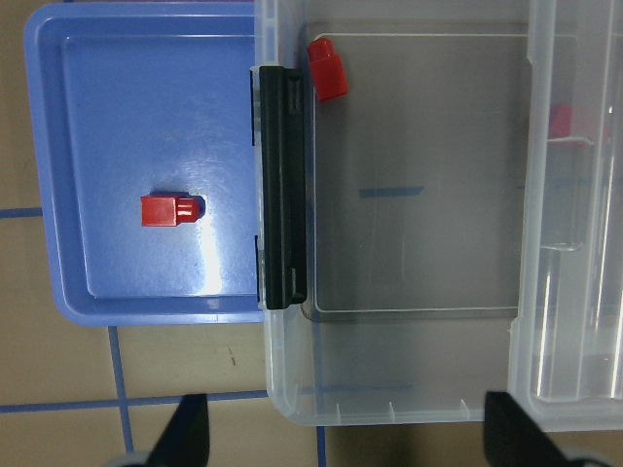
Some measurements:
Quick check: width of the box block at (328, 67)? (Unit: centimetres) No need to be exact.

3 cm

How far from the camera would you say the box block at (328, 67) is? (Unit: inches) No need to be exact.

18 in

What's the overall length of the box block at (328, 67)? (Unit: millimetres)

61 mm

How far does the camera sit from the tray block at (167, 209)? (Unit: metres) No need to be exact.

0.48 m

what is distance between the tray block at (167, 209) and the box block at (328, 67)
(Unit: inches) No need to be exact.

9 in

